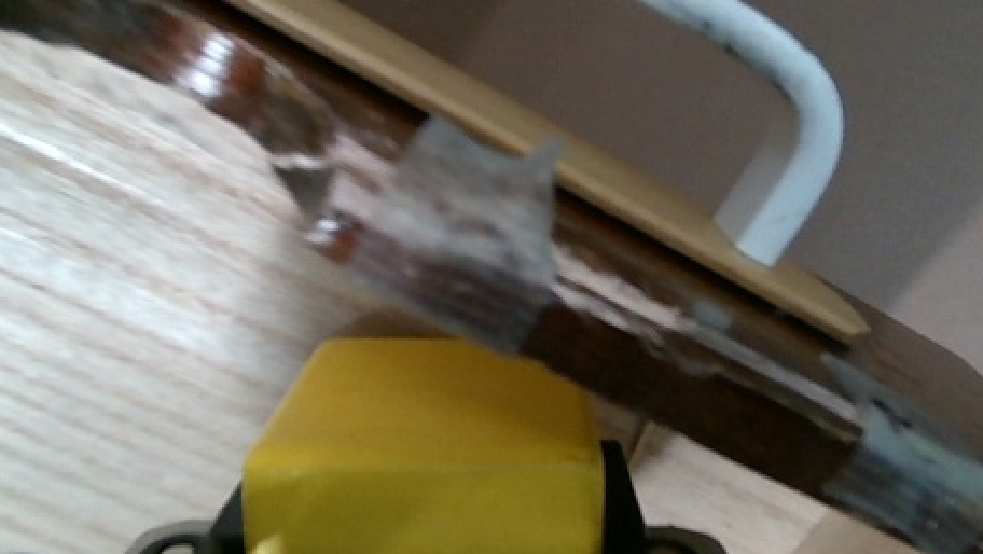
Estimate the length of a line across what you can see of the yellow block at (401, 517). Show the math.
True size ~ 5.0 cm
Edge pixels: (246, 517), (600, 517)
Size in pixels = 600 - 246 = 354 px
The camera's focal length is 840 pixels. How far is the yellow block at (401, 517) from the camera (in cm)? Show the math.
Depth = focal length * true size / size in pixels = 840 * 5.0 / 354 = 11.9 cm
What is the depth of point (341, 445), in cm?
12.0
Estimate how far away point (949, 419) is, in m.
0.113
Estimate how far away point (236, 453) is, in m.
0.172
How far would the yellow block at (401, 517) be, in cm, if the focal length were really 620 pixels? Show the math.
Depth = focal length * true size / size in pixels = 620 * 5.0 / 354 = 8.8 cm
